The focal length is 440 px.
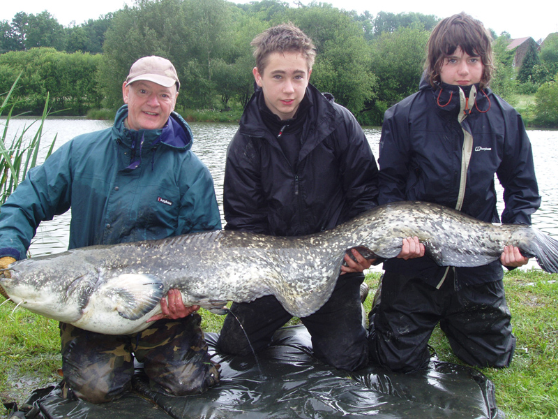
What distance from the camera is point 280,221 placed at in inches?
145

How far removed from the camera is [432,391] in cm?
304

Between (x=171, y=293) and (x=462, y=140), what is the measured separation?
2.43 metres

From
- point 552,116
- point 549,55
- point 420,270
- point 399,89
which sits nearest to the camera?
point 420,270

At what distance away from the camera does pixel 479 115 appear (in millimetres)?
3432

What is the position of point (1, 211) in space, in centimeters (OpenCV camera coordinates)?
(-192, 2, 307)

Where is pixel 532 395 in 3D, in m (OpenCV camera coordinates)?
(1.72, 1.26, 3.03)

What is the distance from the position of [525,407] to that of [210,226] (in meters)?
2.52

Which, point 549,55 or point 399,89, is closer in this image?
point 399,89

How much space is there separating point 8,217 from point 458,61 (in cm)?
342

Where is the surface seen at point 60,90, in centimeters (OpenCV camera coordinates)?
(-2131, -1159, 4315)

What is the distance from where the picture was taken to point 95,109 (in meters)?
39.8

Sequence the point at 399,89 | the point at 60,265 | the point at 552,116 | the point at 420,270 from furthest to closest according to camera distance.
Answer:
the point at 399,89
the point at 552,116
the point at 420,270
the point at 60,265

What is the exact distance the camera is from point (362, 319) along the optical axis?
12.5ft

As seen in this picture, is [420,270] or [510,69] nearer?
[420,270]

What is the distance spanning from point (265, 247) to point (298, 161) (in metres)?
0.77

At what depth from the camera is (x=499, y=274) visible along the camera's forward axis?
3.55 meters

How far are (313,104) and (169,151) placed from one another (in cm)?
121

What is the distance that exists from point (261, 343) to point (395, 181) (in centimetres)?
175

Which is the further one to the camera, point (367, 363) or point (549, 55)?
point (549, 55)

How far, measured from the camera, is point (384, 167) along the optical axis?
12.0ft

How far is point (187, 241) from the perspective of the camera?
10.4 feet

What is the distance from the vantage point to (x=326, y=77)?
39.7m
